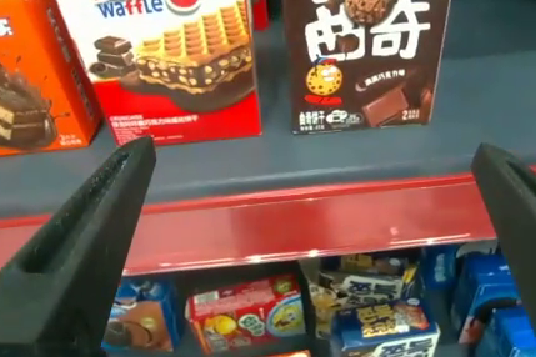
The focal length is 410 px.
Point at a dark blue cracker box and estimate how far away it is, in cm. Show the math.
Pixel: (385, 333)
Edges: (331, 343), (436, 343)
Size in the image = 436 - 331 = 105 px
Actual size ≈ 11.5 cm
Depth = focal length · actual size / size in the image = 410 · 11.5 / 105 = 44.9 cm
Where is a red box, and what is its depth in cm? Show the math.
Pixel: (244, 315)
Edges: (193, 325), (300, 302)
Size in the image = √((300 - 193)² + (325 - 302)²) = 109 px
Actual size ≈ 15.4 cm
Depth = focal length · actual size / size in the image = 410 · 15.4 / 109 = 57.9 cm
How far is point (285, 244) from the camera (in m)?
0.243
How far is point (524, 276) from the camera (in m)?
0.099
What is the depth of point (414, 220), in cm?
24.2
